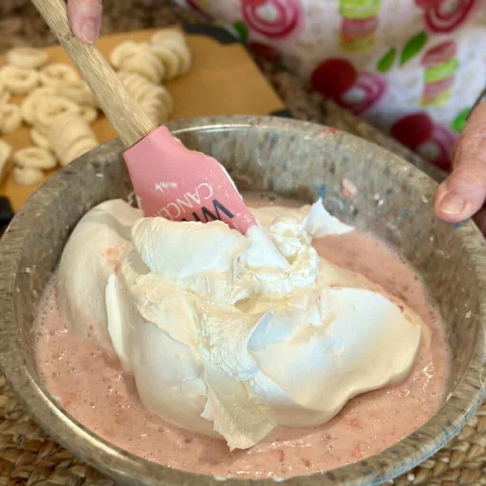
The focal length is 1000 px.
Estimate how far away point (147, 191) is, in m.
0.554
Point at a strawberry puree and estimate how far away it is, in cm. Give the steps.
Position in the image: (281, 447)
Opposite edges: (62, 406), (447, 375)
Span in the image = √((447 − 62)² + (406 − 375)²) = 386 px
Real span ≈ 19.7 cm
Distance from the camera = focal length × real span / span in the image = 1000 × 19.7 / 386 = 51.0 cm
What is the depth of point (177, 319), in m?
0.490
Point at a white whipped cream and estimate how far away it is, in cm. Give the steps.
Position in the image: (233, 317)
Opposite edges: (61, 273), (411, 363)
Span in the image = √((411 − 61)² + (363 − 273)²) = 361 px
Real span ≈ 18.2 cm
Distance from the camera = focal length × real span / span in the image = 1000 × 18.2 / 361 = 50.4 cm
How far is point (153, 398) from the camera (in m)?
0.496
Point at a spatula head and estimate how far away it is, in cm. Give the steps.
Position in the image: (183, 182)
Opposite edges: (126, 150), (256, 223)
Span in the image = √((256 − 126)² + (223 − 150)²) = 149 px
Real span ≈ 8.0 cm
Distance from the camera = focal length × real span / span in the image = 1000 × 8.0 / 149 = 53.7 cm
